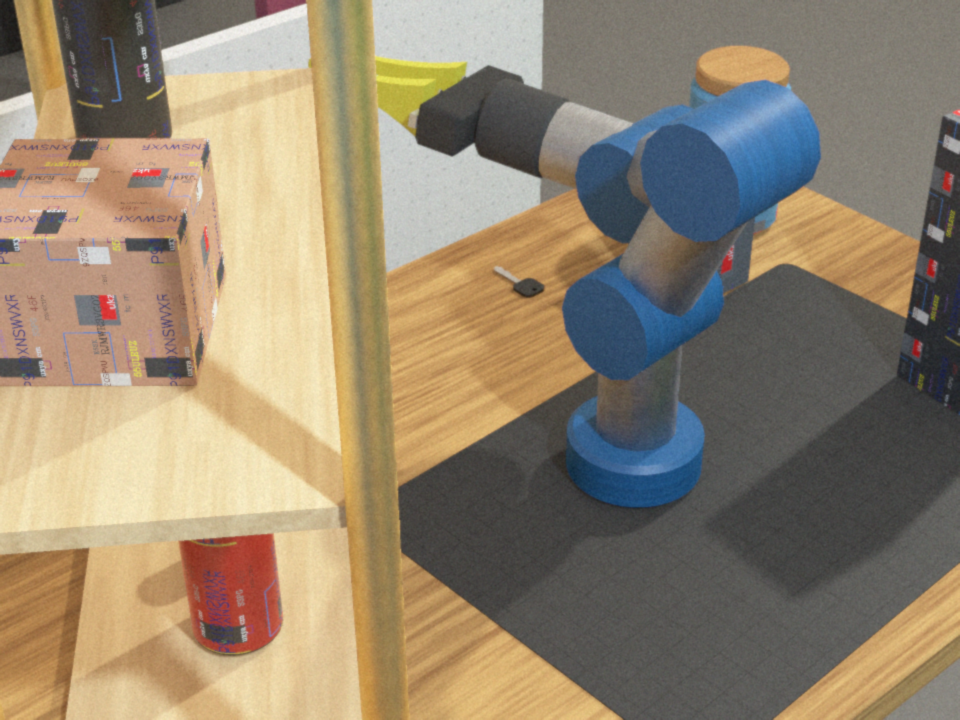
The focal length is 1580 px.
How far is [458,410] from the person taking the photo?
3.663ft

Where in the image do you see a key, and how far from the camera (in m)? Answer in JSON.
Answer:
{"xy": [523, 285], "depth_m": 1.243}

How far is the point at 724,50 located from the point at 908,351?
30.6 cm

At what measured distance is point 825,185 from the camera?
3205 mm

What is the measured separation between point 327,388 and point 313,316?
5.8 cm

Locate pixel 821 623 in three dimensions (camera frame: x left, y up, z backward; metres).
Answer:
(-0.204, -0.157, -0.940)

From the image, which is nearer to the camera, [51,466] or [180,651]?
[51,466]

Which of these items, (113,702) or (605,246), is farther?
(605,246)

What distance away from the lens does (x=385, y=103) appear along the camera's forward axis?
1.07 metres

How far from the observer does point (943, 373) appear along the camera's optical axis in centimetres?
110.2

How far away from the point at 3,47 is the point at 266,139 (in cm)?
308.5

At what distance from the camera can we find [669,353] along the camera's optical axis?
0.98 m

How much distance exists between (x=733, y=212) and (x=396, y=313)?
0.42 meters

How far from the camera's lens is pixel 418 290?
1245mm

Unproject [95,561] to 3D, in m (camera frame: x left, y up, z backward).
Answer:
(0.238, -0.125, -0.975)

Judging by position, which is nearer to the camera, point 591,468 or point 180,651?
point 180,651

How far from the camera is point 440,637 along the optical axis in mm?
935

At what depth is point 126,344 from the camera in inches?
27.04
